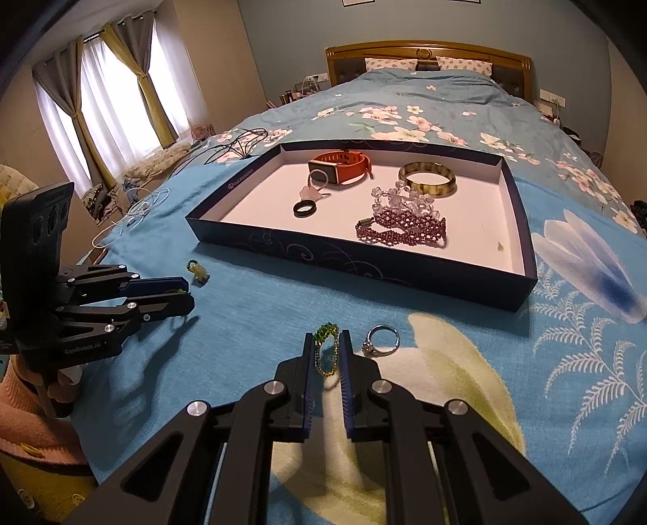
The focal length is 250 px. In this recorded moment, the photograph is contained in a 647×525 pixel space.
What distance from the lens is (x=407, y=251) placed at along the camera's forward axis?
0.13 m

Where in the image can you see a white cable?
[134, 210]

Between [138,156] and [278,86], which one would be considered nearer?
[138,156]

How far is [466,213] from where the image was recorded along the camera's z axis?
0.19 meters

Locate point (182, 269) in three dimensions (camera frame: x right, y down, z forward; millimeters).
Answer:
(-143, -10, 220)

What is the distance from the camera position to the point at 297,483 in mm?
91

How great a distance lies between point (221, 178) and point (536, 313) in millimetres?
426

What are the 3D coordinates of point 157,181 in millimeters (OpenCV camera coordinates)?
(-1448, -858, 1673)

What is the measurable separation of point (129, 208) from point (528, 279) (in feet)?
7.57

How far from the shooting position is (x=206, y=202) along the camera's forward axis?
0.24 metres

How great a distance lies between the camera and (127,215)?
0.39m

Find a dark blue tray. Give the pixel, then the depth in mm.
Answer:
[324,259], 172 mm

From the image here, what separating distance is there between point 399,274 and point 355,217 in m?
0.08

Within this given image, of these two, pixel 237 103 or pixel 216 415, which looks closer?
pixel 216 415

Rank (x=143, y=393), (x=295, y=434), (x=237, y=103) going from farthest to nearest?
(x=237, y=103) > (x=143, y=393) > (x=295, y=434)

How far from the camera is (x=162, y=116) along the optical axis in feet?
5.43

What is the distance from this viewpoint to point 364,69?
1.54 metres

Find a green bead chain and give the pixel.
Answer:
(326, 351)

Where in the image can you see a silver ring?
(382, 339)

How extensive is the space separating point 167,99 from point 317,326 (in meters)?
2.93

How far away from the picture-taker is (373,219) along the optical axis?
0.20 metres
